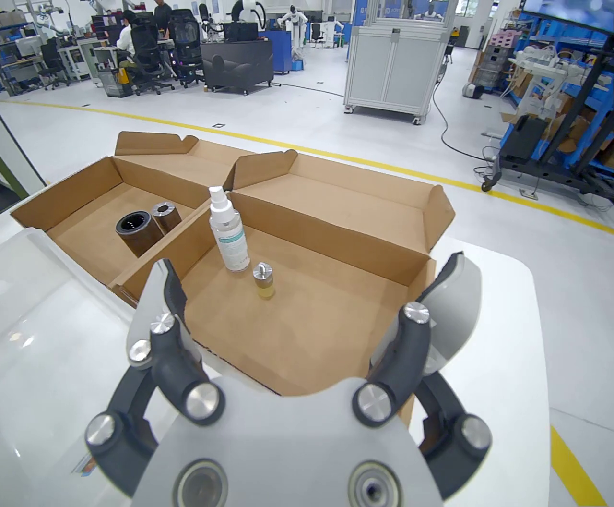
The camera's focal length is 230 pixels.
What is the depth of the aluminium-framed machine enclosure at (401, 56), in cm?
243.9
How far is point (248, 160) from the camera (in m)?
0.409
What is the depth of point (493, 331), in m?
0.287
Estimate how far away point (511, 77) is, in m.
3.347
